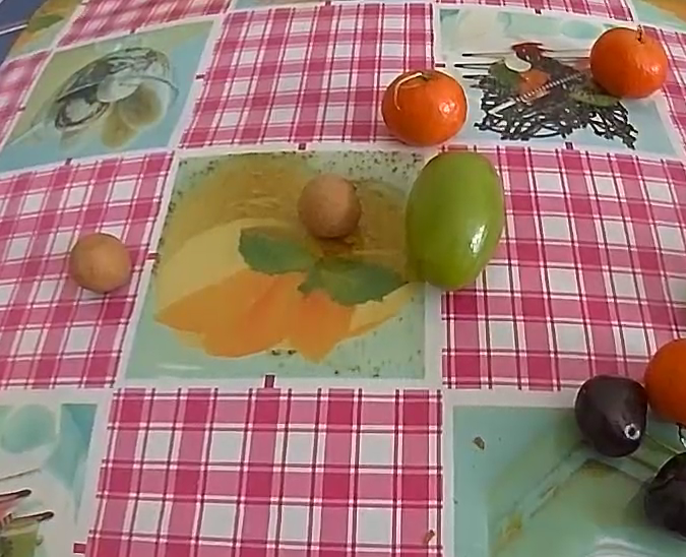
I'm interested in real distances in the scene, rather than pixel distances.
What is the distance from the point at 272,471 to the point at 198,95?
21.4cm

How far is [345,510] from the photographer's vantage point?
193 mm

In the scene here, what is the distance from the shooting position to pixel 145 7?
0.393 meters

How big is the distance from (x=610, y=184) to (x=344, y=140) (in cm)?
12.3

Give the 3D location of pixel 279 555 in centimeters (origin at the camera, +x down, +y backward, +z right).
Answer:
(8.8, -18.6, -2.1)

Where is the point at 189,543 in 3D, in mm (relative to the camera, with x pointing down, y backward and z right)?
(86, -191, -53)

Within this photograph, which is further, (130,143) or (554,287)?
(130,143)

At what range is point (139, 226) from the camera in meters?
0.275

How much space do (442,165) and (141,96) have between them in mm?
189

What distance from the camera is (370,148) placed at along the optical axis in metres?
0.287

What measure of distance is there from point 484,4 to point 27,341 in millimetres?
308

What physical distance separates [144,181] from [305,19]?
0.472 feet

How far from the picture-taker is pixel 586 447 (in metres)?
0.198

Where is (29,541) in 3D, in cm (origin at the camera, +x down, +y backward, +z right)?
(8.9, -19.5, -11.8)

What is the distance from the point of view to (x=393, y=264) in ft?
0.815

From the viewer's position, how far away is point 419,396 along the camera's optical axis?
215 millimetres

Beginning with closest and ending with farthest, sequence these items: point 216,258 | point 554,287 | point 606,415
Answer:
point 606,415, point 554,287, point 216,258

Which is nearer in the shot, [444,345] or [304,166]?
[444,345]

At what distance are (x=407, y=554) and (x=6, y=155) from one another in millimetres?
304

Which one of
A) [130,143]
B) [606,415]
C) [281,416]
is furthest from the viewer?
[130,143]

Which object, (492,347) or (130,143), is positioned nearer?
(492,347)

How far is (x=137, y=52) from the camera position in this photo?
1.169 ft

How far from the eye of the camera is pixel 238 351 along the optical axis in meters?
0.232
